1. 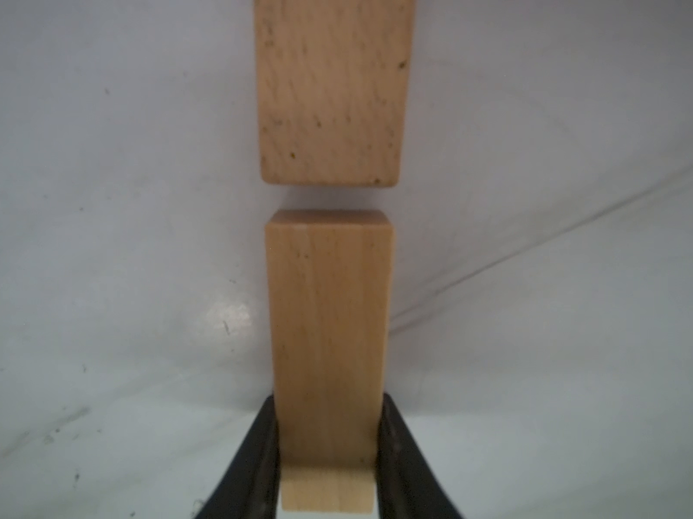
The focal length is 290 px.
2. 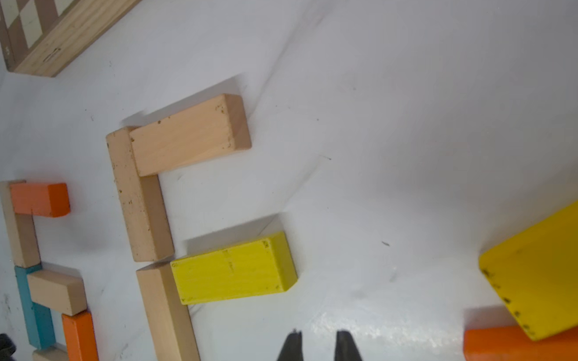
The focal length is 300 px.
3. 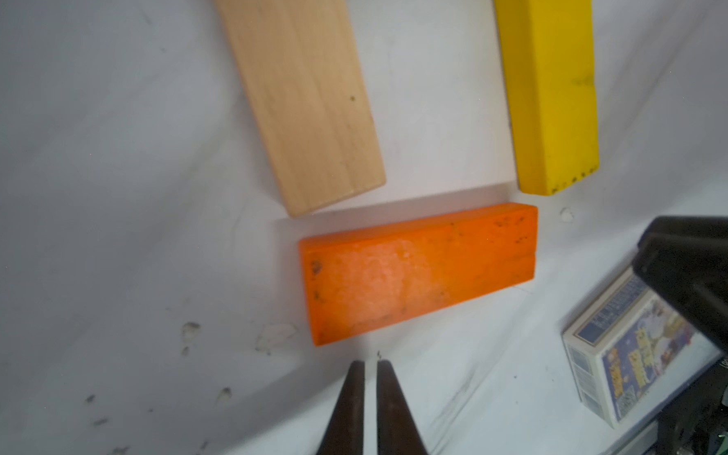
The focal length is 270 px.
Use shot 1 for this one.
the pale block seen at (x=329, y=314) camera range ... 6.8 centimetres
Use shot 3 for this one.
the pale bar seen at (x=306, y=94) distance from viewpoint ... 6.7 centimetres
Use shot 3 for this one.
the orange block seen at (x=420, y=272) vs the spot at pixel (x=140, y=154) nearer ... the spot at pixel (x=140, y=154)
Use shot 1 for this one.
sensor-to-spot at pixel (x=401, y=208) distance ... 7.7 centimetres
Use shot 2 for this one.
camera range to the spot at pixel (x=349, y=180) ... 14.3 centimetres
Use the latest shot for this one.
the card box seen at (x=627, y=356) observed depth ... 14.0 centimetres
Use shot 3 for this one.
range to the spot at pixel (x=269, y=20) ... 6.1 centimetres
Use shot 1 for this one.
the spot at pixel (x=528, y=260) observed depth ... 8.4 centimetres
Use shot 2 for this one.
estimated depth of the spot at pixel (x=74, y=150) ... 28.2 centimetres
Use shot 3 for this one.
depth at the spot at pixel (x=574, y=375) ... 15.7 centimetres
